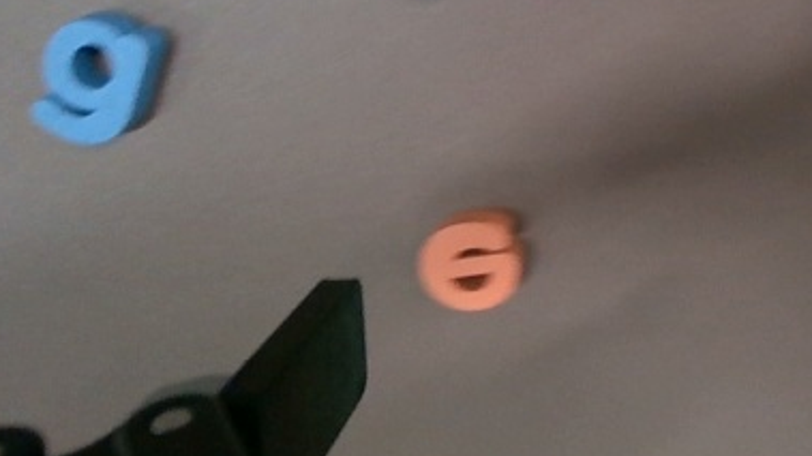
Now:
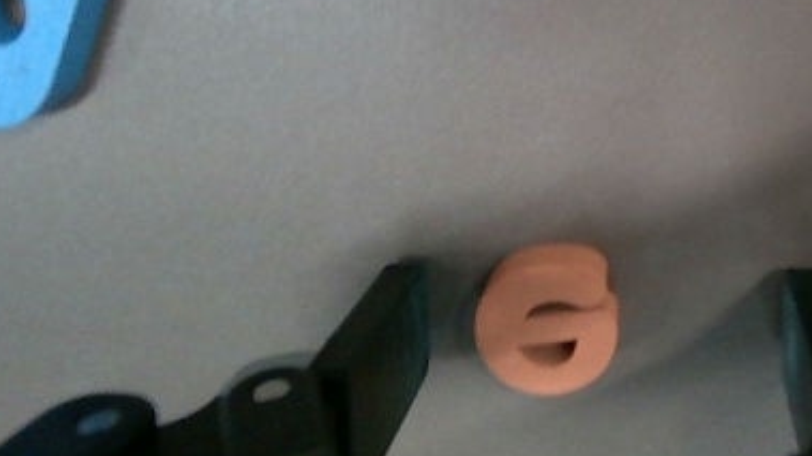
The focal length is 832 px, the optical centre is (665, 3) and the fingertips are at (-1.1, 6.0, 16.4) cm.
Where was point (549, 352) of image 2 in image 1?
[474, 281]
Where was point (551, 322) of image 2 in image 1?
[473, 261]
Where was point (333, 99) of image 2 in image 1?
[318, 117]
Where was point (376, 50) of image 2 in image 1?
[346, 83]
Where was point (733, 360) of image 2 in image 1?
[607, 277]
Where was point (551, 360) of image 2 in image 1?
[476, 287]
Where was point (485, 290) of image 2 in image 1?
[426, 242]
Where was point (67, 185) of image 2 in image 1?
[141, 180]
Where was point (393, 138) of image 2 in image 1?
[360, 141]
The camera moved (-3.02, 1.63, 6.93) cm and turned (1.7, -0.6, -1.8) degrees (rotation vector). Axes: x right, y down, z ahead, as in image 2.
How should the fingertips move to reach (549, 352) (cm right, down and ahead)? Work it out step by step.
Same point in image 1: (474, 281)
Lens distortion: small
Without the rotation = (474, 281) rotated by (-1.7, 0.6, 1.8) degrees = (472, 302)
Shift in x = 472 - 549 = -77 px
Pixels from centre = 472 - 665 = -193 px
Depth = (focal length · move right - pixels from centre · move ahead) / shift = (832 · (-3.02) - (-193) · 6.93) / (-77) = (-2512.64 - (-1337.49)) / (-77) = -1175.15 / (-77) = 15.3 cm
Right of the camera = (x - centre x) · depth / focal length = (549 - 665) · 15.3 / 832 = -2.1 cm
Down from the camera = (y - centre y) · depth / focal length = (352 - 3) · 15.3 / 832 = 6.4 cm
Offset = (right, down, depth) - fingertips = (-2.1, 6.4, 15.3) - (-1.1, 6.0, 16.4) = (-1.0, 0.4, -1.1) cm
Would the fingertips close on that exact spot? yes
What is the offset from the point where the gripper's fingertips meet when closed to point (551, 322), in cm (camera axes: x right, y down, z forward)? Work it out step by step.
Same point in image 1: (473, 261)
Lens distortion: small
Without the rotation = (473, 261) rotated by (-1.7, 0.6, 1.8) degrees = (472, 282)
Shift in x = 472 - 551 = -79 px
Pixels from centre = 472 - 665 = -193 px
Depth = (focal length · move right - pixels from centre · move ahead) / shift = (832 · (-3.02) - (-193) · 6.93) / (-79) = (-2512.64 - (-1337.49)) / (-79) = -1175.15 / (-79) = 14.9 cm
Right of the camera = (x - centre x) · depth / focal length = (551 - 665) · 14.9 / 832 = -2.0 cm
Down from the camera = (y - centre y) · depth / focal length = (322 - 3) · 14.9 / 832 = 5.7 cm
Offset = (right, down, depth) - fingertips = (-2.0, 5.7, 14.9) - (-1.1, 6.0, 16.4) = (-0.9, -0.3, -1.5) cm
Would the fingertips close on that exact spot? yes
